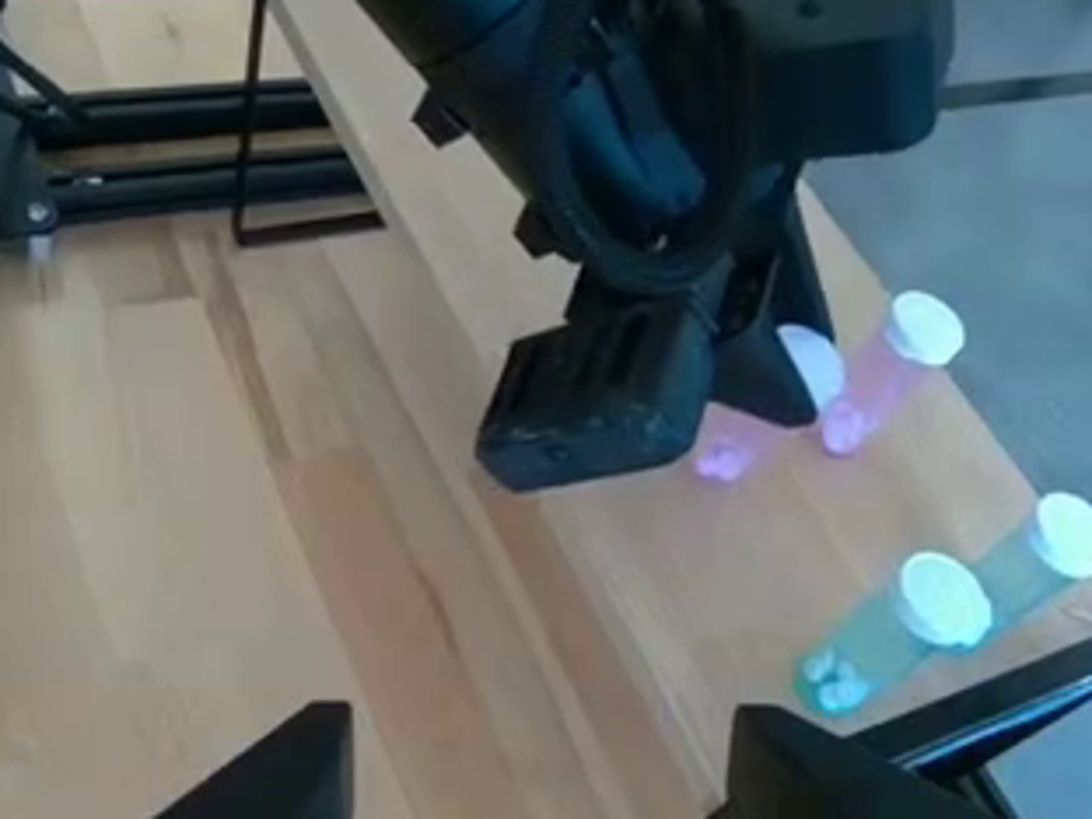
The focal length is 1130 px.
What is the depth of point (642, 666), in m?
0.357
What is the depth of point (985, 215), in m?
2.315
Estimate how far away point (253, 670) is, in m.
0.481
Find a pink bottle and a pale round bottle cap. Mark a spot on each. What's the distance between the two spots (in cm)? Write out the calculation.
Pink bottle: pixel (915, 344), depth ≈ 37.8 cm
Pale round bottle cap: pixel (939, 589), depth ≈ 32.1 cm
Gap across the image ≈ 8.3 cm
Depth gap = 37.8 - 32.1 = 5.7 cm
Distance = √(gap across the image² + depth gap²) = √(8.3² + 5.7²) = 10.1 cm
